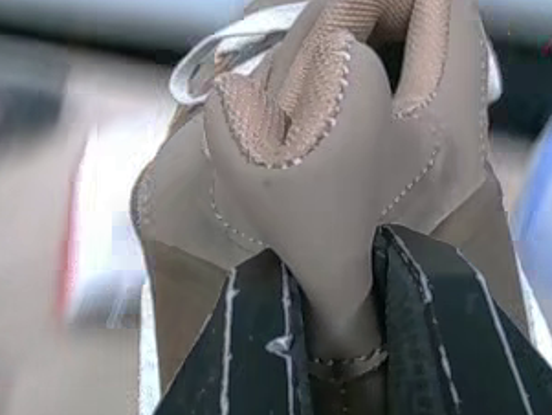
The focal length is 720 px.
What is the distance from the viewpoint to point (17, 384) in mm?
317

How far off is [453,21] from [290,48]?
0.029 meters

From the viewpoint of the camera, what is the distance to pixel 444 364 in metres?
0.068

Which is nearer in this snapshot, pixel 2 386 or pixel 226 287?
pixel 226 287

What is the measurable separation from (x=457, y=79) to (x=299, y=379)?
65 millimetres

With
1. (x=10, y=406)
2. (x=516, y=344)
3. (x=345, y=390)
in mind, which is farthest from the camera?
(x=10, y=406)

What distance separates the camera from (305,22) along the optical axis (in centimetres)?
12.9

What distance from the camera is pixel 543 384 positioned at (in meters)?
0.067

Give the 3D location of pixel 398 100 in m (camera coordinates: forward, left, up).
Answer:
(0.110, -0.019, 0.016)

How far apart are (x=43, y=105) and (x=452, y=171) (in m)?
0.471

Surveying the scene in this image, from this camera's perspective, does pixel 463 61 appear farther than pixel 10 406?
No

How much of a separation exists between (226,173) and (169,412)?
0.032 metres

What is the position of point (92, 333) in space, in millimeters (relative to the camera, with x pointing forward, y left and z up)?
(350, 90, -61)

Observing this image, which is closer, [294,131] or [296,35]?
[294,131]

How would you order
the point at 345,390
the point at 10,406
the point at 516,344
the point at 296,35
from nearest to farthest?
the point at 516,344 < the point at 345,390 < the point at 296,35 < the point at 10,406

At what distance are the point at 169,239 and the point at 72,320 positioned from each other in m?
0.253

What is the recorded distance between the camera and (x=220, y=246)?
11.0cm

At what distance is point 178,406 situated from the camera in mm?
67

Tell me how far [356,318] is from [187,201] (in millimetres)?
40

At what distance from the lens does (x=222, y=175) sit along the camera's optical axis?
9.0 cm

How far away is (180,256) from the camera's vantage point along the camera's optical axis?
11.8cm

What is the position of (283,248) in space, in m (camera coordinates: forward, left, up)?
(0.085, -0.001, -0.005)

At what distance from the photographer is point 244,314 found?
0.245ft
